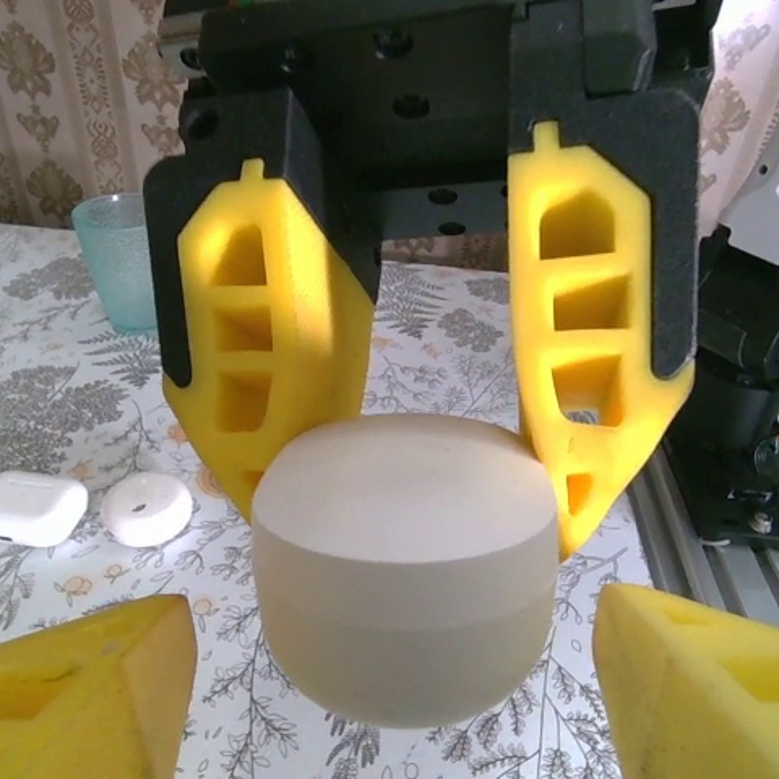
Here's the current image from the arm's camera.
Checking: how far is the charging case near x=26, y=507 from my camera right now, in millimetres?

341 millimetres

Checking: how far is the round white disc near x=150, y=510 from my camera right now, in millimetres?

345 millimetres

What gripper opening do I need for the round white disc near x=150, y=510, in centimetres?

4.8 centimetres

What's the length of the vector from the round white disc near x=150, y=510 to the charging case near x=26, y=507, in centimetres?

6.6 centimetres

